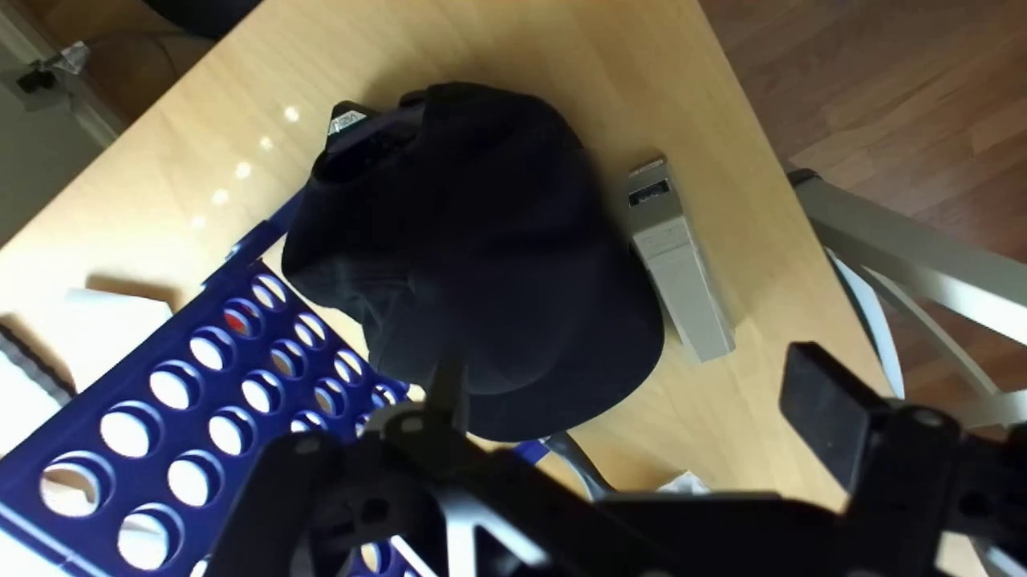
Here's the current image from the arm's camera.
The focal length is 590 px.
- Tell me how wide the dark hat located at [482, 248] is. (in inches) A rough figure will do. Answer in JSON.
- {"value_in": 7}
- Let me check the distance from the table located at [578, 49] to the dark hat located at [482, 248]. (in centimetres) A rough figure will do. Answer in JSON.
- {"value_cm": 15}
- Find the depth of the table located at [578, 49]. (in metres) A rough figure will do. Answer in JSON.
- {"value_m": 0.34}
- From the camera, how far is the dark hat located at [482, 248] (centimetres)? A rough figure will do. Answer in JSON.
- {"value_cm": 29}
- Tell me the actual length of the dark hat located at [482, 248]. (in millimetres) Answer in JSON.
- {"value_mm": 275}
